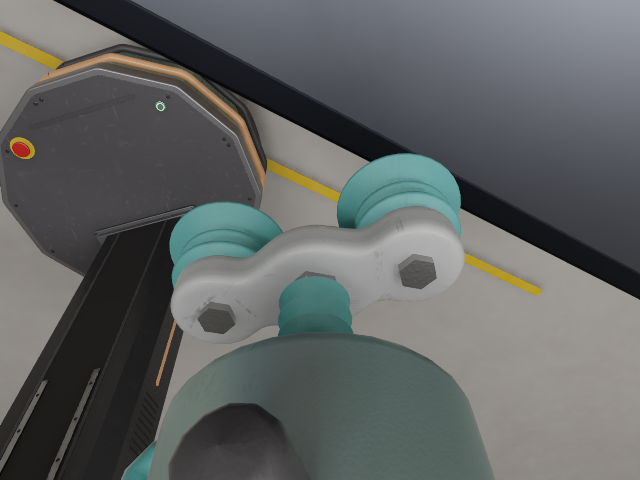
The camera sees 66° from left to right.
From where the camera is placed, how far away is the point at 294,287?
0.349ft

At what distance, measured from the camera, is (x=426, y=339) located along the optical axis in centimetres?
172.9

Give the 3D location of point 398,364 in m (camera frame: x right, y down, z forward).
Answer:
(0.011, 0.017, 0.066)

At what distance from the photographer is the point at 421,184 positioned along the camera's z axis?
4.62 inches

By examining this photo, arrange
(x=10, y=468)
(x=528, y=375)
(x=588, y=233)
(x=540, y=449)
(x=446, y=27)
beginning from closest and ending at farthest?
(x=446, y=27), (x=588, y=233), (x=10, y=468), (x=528, y=375), (x=540, y=449)

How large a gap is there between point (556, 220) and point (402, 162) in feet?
1.03

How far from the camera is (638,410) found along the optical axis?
6.603 ft

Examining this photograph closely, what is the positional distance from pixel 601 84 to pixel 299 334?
0.34m

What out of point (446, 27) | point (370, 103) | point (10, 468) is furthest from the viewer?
point (10, 468)

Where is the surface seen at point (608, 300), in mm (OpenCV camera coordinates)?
(971, 204, 1645)

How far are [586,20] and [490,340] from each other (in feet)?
5.21

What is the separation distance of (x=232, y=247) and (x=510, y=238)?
1.49m

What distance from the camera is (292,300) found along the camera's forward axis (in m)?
0.10

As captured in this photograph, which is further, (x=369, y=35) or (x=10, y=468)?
(x=10, y=468)

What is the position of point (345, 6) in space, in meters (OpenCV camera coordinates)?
(0.015, -0.139, 0.292)

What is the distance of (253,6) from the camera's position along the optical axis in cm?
29.0

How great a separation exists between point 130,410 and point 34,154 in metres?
0.61

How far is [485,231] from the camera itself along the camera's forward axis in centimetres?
146.5

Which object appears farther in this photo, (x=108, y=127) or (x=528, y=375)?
(x=528, y=375)

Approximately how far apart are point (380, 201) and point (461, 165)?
262 millimetres

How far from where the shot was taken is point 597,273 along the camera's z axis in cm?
41.9

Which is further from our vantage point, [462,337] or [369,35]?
[462,337]

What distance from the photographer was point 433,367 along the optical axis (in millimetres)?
70
